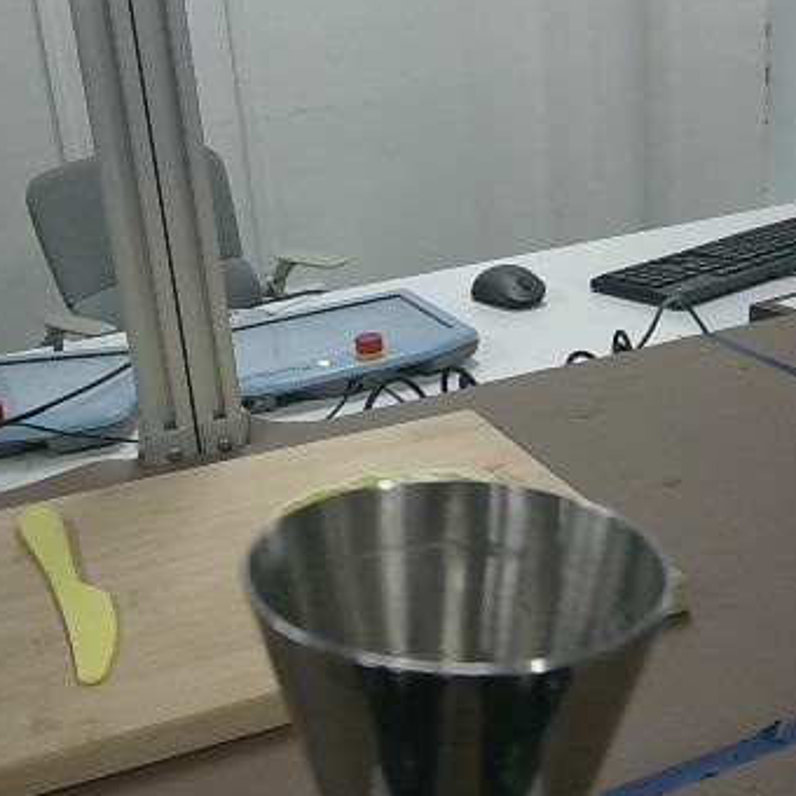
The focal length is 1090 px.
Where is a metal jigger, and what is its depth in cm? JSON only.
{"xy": [460, 626], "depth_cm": 18.0}
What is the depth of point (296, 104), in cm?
261.1
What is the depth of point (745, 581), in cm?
50.7
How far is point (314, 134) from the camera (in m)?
2.649
